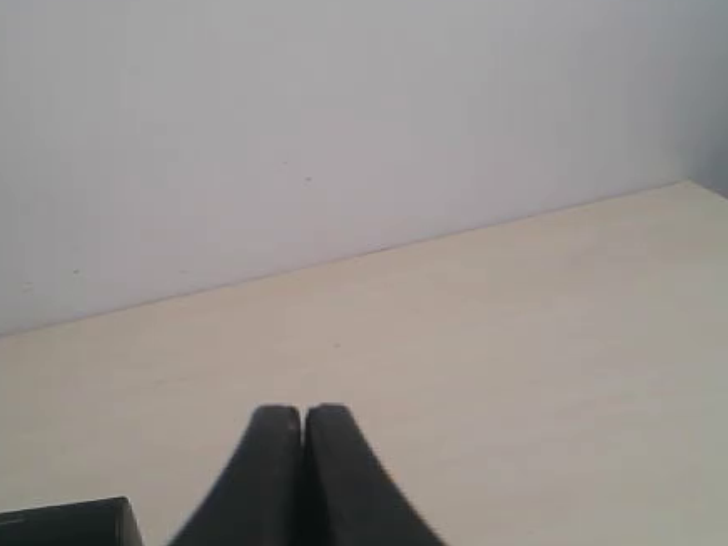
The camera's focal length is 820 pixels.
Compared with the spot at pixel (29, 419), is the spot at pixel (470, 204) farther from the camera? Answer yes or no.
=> Yes
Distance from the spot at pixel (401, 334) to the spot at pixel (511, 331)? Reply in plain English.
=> Around 7.7 centimetres, point to point.
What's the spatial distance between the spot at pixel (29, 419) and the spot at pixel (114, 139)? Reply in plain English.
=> Straight line: 22.5 centimetres.
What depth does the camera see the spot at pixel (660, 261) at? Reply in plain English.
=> The depth is 64.3 centimetres.
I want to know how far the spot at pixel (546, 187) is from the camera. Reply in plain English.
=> Looks like 74.0 centimetres.
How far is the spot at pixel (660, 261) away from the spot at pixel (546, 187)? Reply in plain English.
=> Just about 13.2 centimetres.
